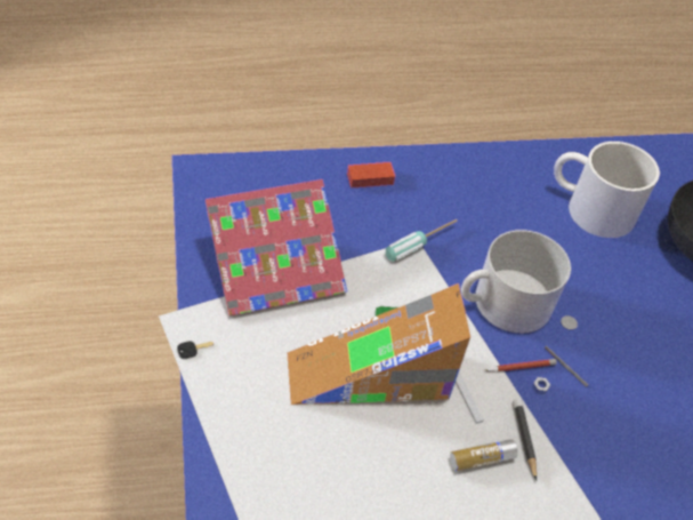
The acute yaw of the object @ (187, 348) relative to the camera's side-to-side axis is 21°.
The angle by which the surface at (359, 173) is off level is 1°.
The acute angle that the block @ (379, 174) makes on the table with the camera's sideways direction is 11°.
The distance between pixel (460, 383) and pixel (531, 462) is 11.8 centimetres.
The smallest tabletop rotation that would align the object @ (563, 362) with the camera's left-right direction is 51°.
